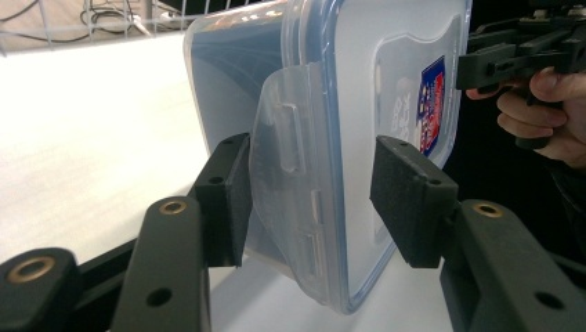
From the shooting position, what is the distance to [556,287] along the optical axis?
0.166 ft

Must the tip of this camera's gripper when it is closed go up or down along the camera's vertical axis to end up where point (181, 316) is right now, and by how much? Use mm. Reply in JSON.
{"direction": "down", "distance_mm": 22}

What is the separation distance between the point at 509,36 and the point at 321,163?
23.2 centimetres

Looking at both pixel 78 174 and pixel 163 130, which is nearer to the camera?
pixel 78 174

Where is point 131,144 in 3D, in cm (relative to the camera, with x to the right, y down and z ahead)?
(-22.1, -3.0, 41.0)

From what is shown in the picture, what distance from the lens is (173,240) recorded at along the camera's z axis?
0.213 feet

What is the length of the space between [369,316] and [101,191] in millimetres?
355

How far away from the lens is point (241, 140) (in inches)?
4.40

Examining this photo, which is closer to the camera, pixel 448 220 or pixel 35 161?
pixel 448 220

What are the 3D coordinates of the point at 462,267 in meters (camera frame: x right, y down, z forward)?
(0.040, 0.024, 0.070)

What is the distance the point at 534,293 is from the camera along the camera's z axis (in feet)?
0.162

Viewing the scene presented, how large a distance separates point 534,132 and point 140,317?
1.035 feet

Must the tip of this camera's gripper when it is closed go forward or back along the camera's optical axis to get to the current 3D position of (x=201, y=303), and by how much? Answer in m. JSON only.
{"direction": "back", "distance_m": 0.061}

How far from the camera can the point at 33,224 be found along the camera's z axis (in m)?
0.301

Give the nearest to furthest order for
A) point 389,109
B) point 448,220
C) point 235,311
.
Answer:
point 448,220 < point 389,109 < point 235,311

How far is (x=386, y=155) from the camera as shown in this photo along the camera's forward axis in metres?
0.105

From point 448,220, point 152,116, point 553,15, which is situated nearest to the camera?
point 448,220

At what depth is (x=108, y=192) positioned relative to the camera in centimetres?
35.1

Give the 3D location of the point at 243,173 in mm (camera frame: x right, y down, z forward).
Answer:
(-17, 2, 103)

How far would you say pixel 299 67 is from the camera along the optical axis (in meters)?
0.100

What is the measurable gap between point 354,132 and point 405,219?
51mm

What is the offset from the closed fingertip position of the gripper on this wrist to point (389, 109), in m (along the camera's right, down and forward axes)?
(0.043, -0.033, 0.054)

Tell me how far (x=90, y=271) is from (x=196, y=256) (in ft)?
0.094

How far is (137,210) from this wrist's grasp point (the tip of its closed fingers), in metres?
0.303

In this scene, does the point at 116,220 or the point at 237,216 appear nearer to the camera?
the point at 237,216

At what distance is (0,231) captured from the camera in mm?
288

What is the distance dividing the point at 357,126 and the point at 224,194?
7.2 cm
